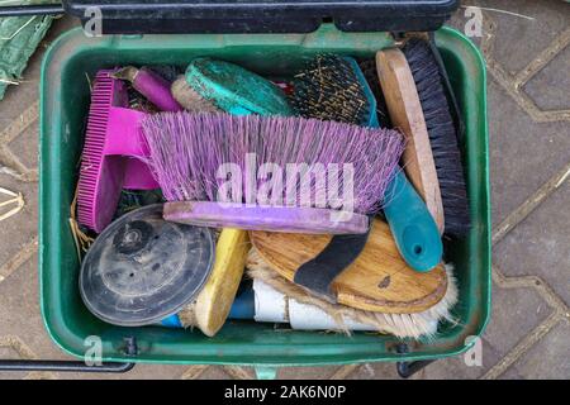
the black bristle brush at [442, 130] longest dimension: 193 mm
straight-line distance the green plastic box at [241, 336] to the pink plastic comb at [110, 153]: 224 mm
the oval wooden brush at [361, 275]_width: 86 mm
the green plastic box width (real): 438 mm
the light bristle brush at [276, 148] maximum length: 222 mm
the pink plastic comb at [110, 153] size along longest axis: 156 mm
the worn wooden brush at [369, 318] long side: 202 mm
longest extent of the oval wooden brush at [361, 275]: 192 mm
